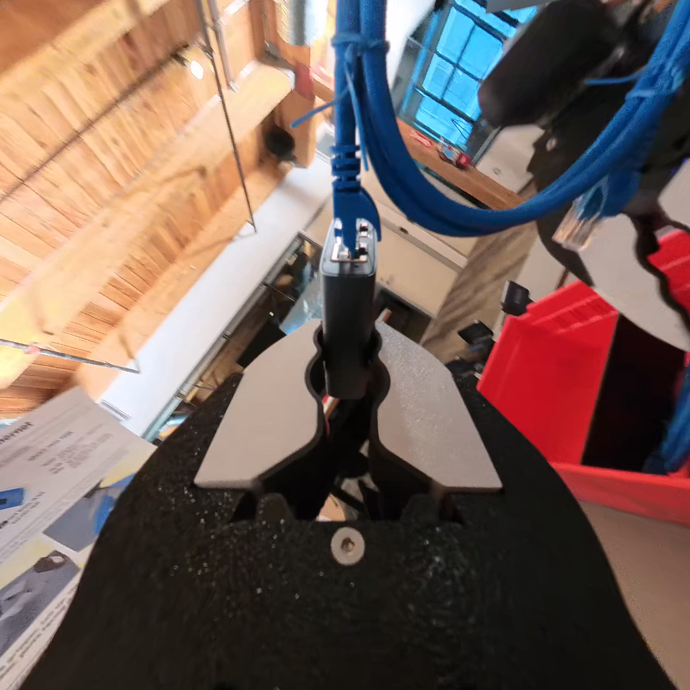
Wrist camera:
I'm checking: the dark adapter at (x=347, y=298) further than 0.052 meters from the camera? -> yes
If you stretched a string from the dark adapter at (x=347, y=298) straight to the spot at pixel (x=201, y=239), how long would it be? -> approx. 4.54 meters
Verify: the spot at pixel (x=207, y=391) has smaller depth from the camera than the spot at pixel (x=40, y=342). -> no
Compute the norm of the vector from the spot at pixel (x=514, y=221) to the spot at pixel (x=207, y=391). -> approx. 4.61 meters
what depth is the spot at pixel (x=330, y=542) at -> approx. 0.05 meters
